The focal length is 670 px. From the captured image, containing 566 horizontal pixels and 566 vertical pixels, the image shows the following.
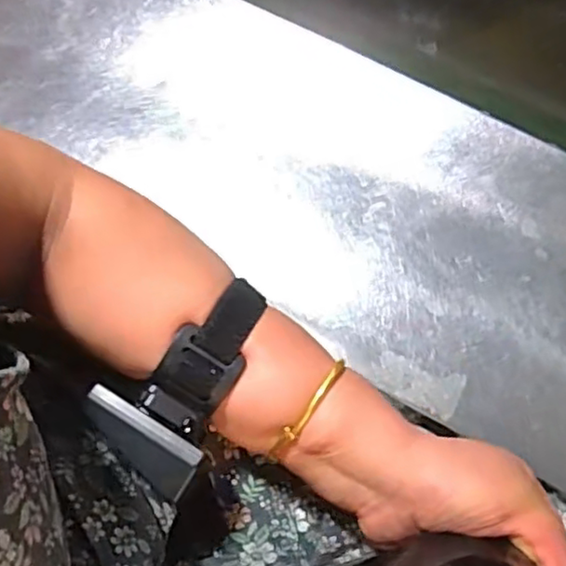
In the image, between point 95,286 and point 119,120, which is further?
point 119,120

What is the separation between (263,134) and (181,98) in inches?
2.85

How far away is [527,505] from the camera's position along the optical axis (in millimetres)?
299

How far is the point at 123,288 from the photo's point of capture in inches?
12.32

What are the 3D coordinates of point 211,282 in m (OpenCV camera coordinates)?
(-0.035, 0.000, 0.328)

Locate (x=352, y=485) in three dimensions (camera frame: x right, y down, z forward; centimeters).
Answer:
(3.4, 10.0, 32.3)

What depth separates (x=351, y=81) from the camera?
0.512 metres

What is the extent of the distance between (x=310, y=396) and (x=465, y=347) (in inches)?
7.25

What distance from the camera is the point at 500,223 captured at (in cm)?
49.0

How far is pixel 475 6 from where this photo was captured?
1.954 ft

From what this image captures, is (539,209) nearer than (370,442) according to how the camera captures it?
No

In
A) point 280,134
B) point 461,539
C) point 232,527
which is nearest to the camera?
point 461,539

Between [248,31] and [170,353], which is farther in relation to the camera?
[248,31]

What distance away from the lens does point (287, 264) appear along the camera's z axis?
495 mm

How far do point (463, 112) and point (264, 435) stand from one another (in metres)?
0.305

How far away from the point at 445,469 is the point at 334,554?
11.2 centimetres

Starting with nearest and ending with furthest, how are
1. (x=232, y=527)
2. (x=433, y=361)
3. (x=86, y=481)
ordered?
(x=86, y=481)
(x=232, y=527)
(x=433, y=361)

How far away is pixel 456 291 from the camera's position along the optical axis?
477mm

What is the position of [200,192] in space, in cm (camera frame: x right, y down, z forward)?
(-6.3, -6.9, 51.5)

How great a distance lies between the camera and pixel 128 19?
547mm

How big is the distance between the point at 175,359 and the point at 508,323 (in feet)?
0.848

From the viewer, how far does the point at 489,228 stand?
19.28 inches
